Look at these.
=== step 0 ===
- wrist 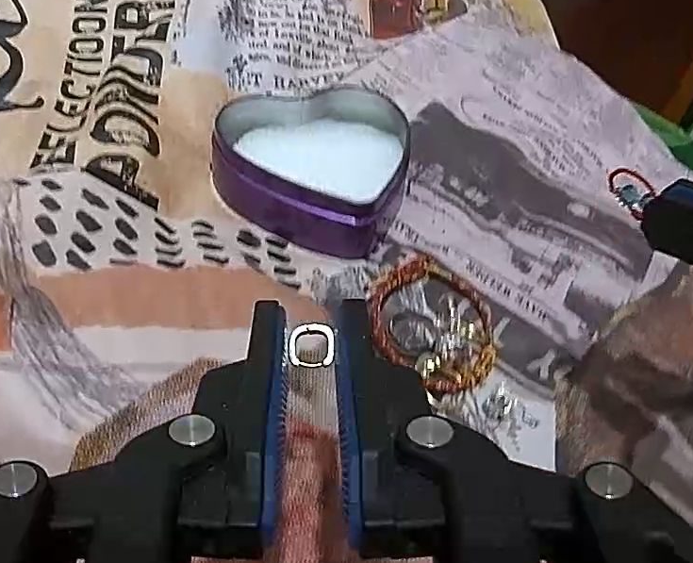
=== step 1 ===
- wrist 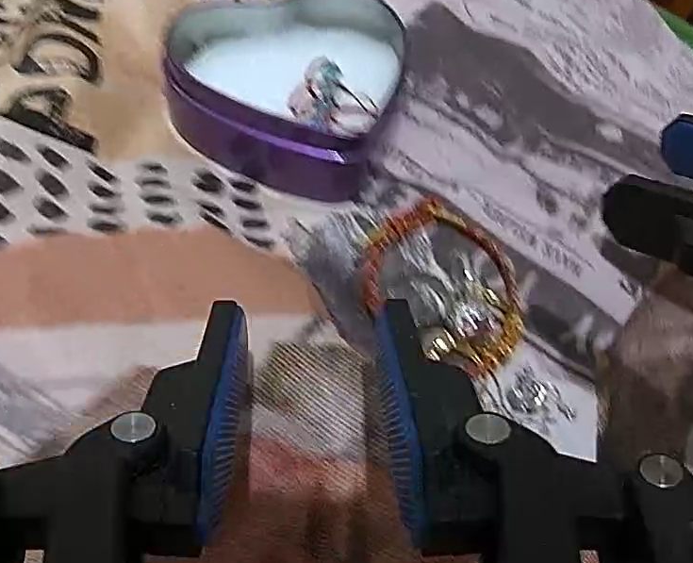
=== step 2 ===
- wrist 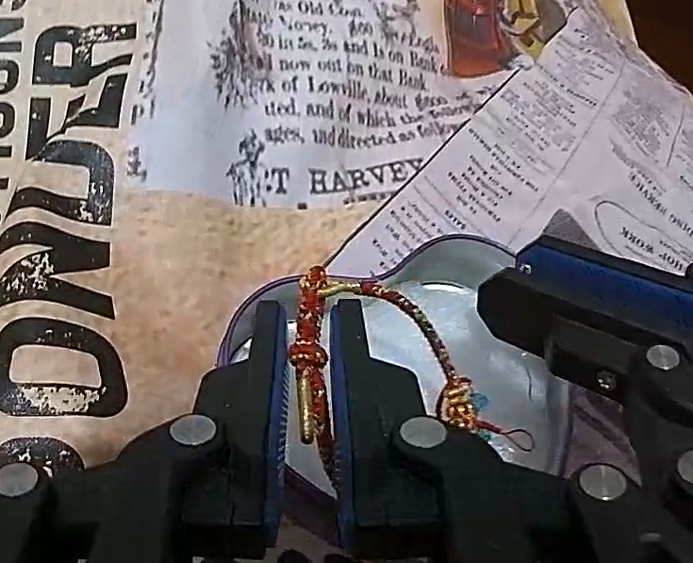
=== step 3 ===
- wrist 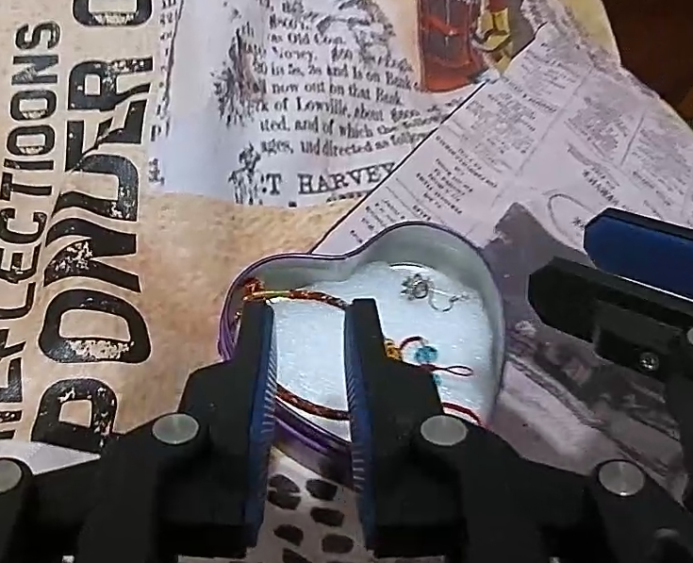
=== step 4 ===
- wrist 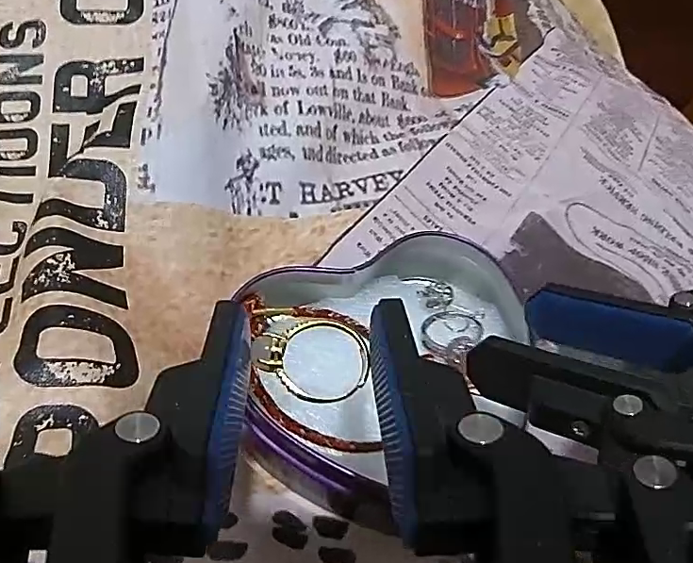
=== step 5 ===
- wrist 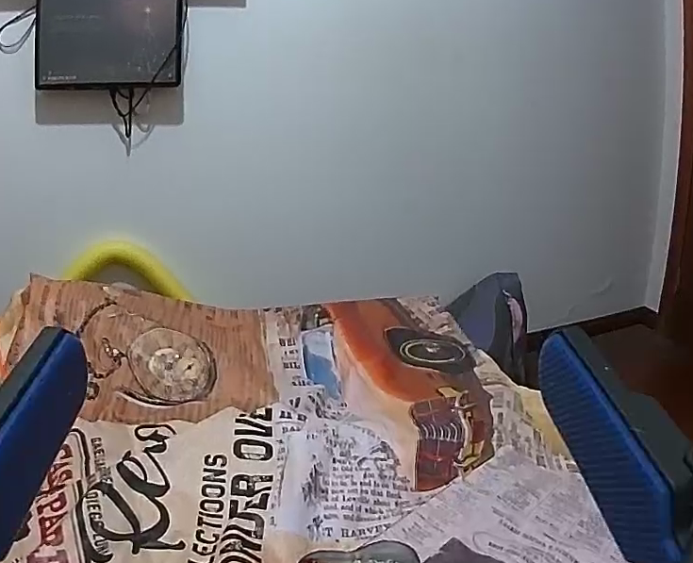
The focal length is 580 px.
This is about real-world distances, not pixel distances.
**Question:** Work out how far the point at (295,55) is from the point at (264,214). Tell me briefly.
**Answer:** Just about 46.1 centimeters.

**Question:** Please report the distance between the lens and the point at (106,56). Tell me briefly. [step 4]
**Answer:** Roughly 22.6 centimeters.

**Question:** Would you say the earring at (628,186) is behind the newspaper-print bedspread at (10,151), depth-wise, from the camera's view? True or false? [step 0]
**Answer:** True

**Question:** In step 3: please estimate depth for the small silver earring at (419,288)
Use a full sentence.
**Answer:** The camera is 21.7 centimeters from the small silver earring at (419,288).

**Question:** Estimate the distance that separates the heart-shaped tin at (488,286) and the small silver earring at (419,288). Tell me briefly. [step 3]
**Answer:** approx 2.5 centimeters

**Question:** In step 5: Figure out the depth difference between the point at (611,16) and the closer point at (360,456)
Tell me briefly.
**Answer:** The gap is 120.4 centimeters.

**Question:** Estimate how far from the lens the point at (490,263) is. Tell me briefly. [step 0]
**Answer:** Estimated at 27.0 centimeters.

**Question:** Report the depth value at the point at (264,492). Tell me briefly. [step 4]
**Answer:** The depth is 17.0 centimeters.

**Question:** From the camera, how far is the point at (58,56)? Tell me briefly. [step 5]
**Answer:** I'd say 124.4 centimeters.

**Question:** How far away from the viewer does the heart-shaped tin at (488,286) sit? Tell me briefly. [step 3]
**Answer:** Around 21.1 centimeters.

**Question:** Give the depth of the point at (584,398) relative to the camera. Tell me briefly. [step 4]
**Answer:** About 12.6 centimeters.

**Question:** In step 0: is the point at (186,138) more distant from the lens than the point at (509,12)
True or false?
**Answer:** False

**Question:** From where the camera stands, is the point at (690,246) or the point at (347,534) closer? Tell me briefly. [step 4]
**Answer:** The point at (347,534).

